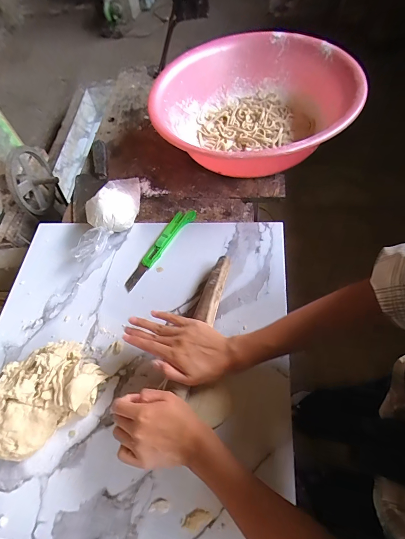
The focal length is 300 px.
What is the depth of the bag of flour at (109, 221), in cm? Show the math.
Edges: (137, 178), (75, 258)
Real size ≈ 19.5 cm
Size in pixels = √((137 - 75)² + (258 - 178)²) = 101 px
Distance = focal length × real size / size in pixels = 300 × 19.5 / 101 = 57.9 cm
